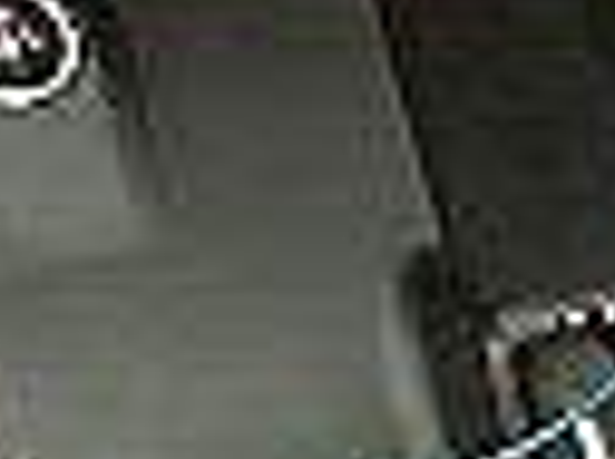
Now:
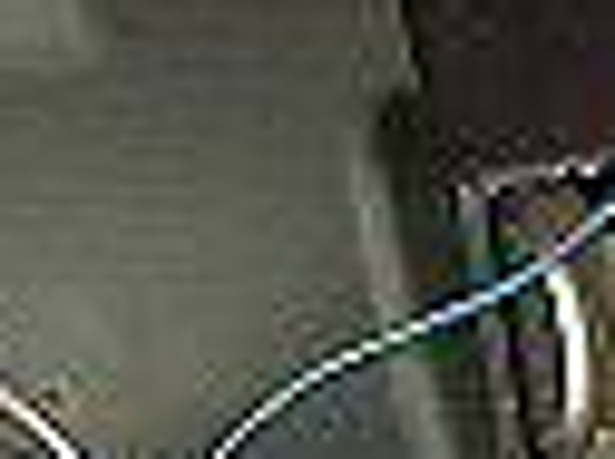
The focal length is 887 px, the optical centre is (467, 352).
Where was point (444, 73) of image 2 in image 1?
[463, 227]
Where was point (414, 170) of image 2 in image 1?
[443, 324]
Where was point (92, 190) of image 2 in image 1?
[141, 361]
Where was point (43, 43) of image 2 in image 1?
[95, 228]
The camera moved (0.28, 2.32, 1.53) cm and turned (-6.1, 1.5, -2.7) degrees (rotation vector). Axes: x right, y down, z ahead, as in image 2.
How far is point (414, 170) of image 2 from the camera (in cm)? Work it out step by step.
Match in image 1: (443, 324)
Lens distortion: small
Without the rotation = (443, 324) rotated by (6.1, -1.5, 2.7) degrees = (423, 227)
Disparity in y = 227 - 170 = 57 px
Pixels from centre = 227 - 352 = -125 px
Depth = (focal length × move down - pixels from centre × move ahead) / disparity = (887 × 2.32 - (-125) × 1.53) / 57 = (2057.84 - (-191.25)) / 57 = 2249.09 / 57 = 39.5 cm
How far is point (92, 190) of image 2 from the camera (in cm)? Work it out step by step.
Match in image 1: (141, 361)
Lens distortion: small
Without the rotation = (141, 361) rotated by (6.1, -1.5, 2.7) degrees = (115, 250)
Disparity in y = 250 - 190 = 60 px
Pixels from centre = 250 - 352 = -102 px
Depth = (focal length × move down - pixels from centre × move ahead) / disparity = (887 × 2.32 - (-102) × 1.53) / 60 = (2057.84 - (-156.06)) / 60 = 2213.9 / 60 = 36.9 cm
